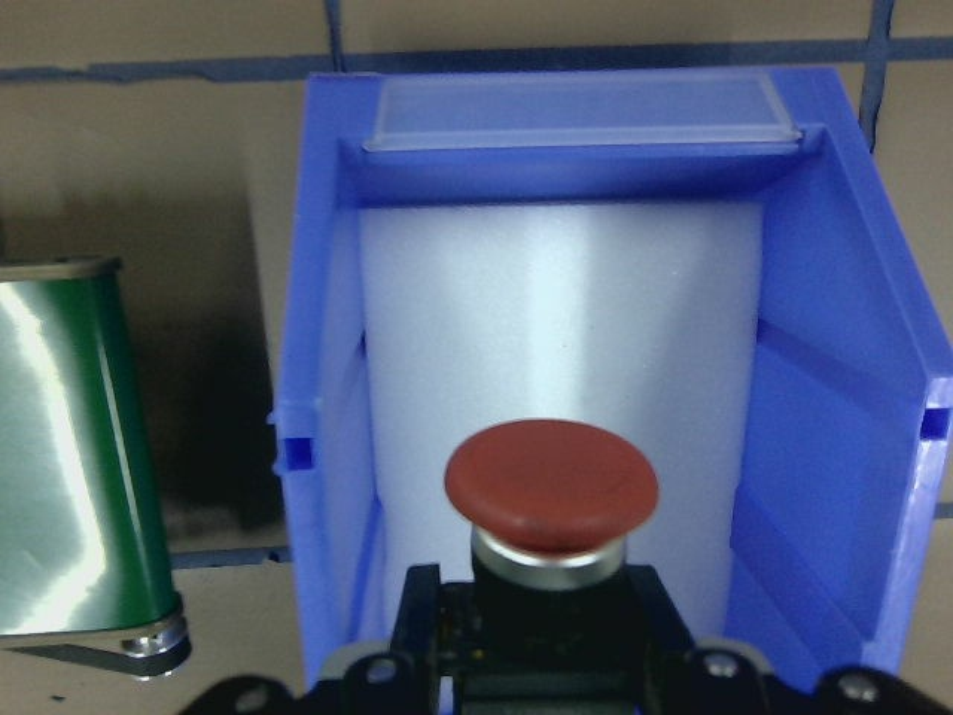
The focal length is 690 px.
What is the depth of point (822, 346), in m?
0.254
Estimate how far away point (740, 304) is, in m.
0.298
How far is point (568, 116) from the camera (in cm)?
24.3
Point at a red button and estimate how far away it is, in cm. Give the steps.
Location: (551, 484)
Endpoints: (445, 487), (657, 487)
Apparent size = 657 - 445 = 212 px
True size: about 4.2 cm
Depth = focal length * true size / apparent size = 690 * 4.2 / 212 = 13.7 cm
